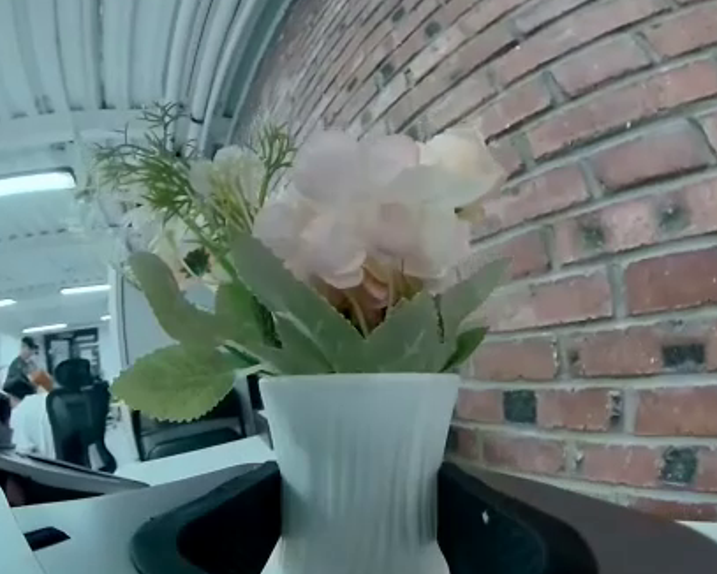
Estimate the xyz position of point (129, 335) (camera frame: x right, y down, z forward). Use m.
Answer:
(-0.927, 0.159, 0.860)

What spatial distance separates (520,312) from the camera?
10.75 inches

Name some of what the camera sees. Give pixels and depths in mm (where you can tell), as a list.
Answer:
- brick wall (663, 206)
- white ribbed vase (354, 488): 62 mm

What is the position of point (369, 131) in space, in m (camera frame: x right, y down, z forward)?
(0.021, -0.300, 0.490)

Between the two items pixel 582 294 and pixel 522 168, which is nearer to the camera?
pixel 582 294

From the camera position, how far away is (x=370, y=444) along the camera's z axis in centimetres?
6.4

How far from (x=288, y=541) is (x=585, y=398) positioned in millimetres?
293

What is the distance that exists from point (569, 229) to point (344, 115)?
51.3cm

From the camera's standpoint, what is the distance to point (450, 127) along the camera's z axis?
34.9cm

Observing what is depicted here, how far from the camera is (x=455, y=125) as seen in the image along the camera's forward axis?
13.48 inches

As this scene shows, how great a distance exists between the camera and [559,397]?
8.96 inches

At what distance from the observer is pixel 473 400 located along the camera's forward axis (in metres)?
0.312

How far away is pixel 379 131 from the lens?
46.7cm

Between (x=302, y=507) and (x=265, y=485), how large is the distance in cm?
1.4

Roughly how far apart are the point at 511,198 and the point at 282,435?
329 mm

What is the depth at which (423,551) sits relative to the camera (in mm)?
60

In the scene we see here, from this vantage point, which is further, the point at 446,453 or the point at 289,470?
the point at 446,453
